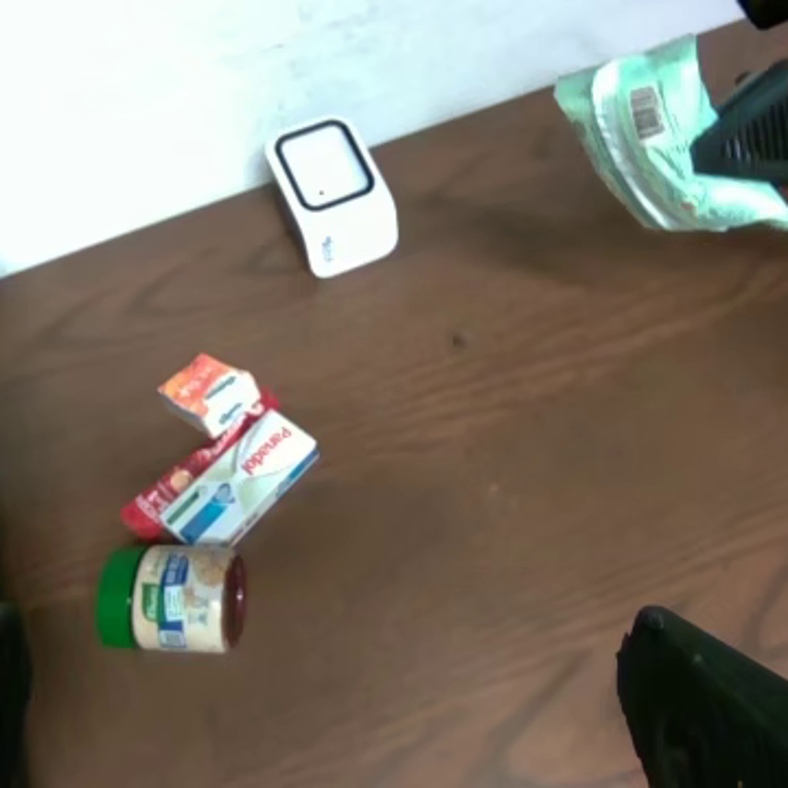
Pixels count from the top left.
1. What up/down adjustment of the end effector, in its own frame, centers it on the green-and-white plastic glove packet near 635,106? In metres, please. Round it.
up by 0.05
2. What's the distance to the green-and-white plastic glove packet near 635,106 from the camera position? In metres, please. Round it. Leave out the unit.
0.35
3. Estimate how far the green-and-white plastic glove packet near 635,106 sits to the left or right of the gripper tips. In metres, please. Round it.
right by 0.16
